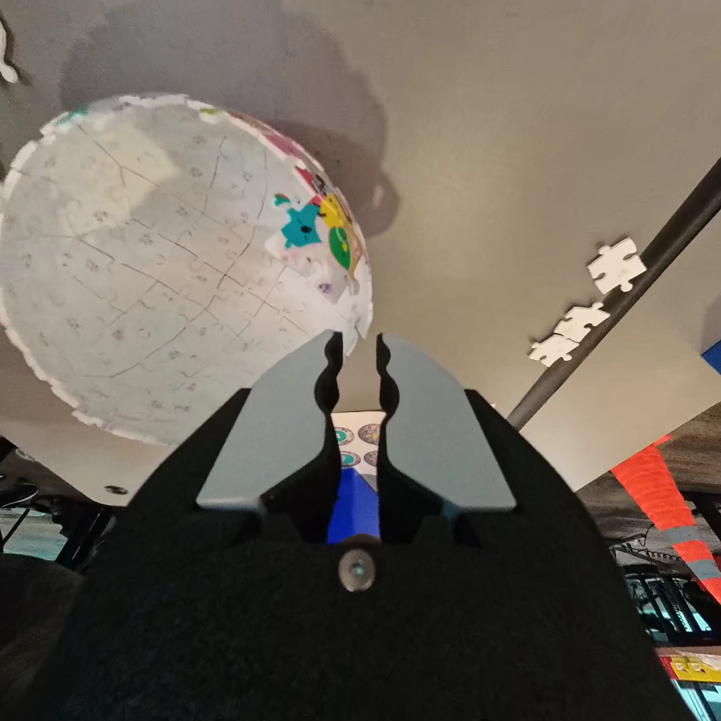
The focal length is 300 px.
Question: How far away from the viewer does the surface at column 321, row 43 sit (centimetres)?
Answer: ~12.6 cm.

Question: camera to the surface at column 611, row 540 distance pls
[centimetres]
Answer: ~275.6 cm.

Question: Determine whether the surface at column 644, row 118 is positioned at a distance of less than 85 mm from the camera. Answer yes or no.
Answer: No.

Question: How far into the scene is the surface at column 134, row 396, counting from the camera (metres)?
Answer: ~0.132 m.

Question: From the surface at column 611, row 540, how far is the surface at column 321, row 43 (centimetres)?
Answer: ~392.0 cm.

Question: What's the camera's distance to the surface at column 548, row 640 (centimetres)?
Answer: ~4.2 cm.

